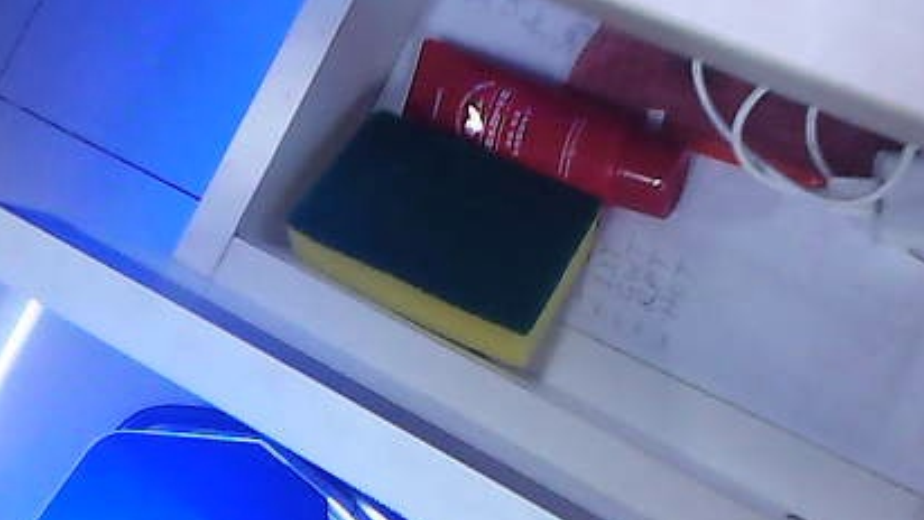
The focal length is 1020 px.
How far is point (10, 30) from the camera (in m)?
1.19
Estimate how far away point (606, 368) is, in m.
0.40
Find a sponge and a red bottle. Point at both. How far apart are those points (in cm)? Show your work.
Sponge: pixel (436, 227), depth ≈ 38.4 cm
Red bottle: pixel (561, 133), depth ≈ 40.1 cm
Offset across the image ≈ 6.1 cm
Depth offset = 40.1 - 38.4 = 1.7 cm
Straight-line distance = sqrt(offset across the image^2 + depth offset^2) = sqrt(6.1^2 + 1.7^2) = 6.3 cm
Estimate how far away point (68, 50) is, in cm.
117.1
